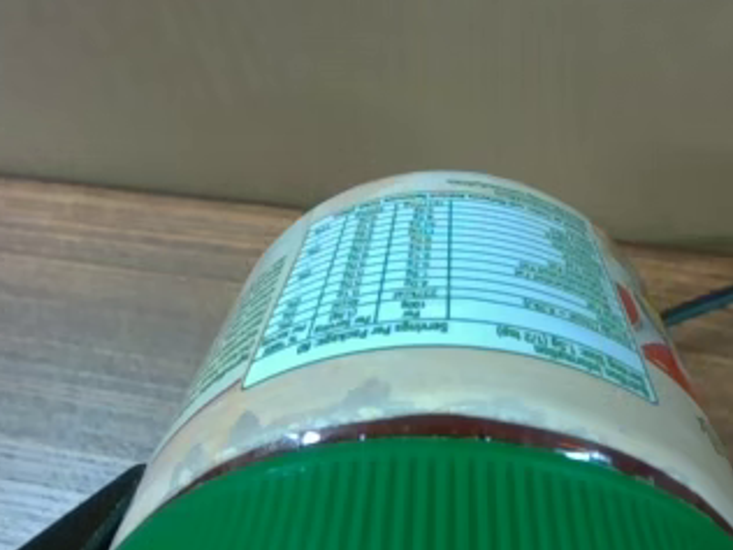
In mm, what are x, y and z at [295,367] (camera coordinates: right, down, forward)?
(-7, 9, 75)

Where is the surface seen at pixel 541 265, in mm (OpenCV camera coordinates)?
(21, -1, 87)

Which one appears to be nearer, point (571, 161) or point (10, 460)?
point (571, 161)

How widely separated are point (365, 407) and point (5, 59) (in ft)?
0.76

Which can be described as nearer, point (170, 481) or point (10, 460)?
point (170, 481)

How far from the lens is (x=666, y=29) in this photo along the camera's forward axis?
0.554 feet

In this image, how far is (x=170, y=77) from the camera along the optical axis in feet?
0.78

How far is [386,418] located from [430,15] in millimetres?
144

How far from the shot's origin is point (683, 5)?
0.16 meters

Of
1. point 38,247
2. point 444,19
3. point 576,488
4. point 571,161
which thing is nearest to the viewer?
point 576,488

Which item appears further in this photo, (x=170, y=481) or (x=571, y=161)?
(x=571, y=161)

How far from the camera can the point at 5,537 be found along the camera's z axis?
0.24 meters

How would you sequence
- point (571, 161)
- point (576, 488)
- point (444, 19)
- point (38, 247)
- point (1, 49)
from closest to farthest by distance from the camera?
point (576, 488) → point (444, 19) → point (571, 161) → point (1, 49) → point (38, 247)

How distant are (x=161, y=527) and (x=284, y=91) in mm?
179

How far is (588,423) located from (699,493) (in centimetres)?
1.3

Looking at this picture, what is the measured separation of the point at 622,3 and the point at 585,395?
0.13 metres

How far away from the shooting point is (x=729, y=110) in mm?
187

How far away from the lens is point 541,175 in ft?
0.76

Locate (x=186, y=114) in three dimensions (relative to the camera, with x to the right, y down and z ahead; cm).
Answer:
(-5.9, -5.3, 25.2)

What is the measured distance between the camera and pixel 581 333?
78mm

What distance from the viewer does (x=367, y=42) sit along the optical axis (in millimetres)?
201

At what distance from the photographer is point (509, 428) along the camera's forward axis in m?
0.06

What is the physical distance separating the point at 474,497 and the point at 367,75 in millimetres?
172
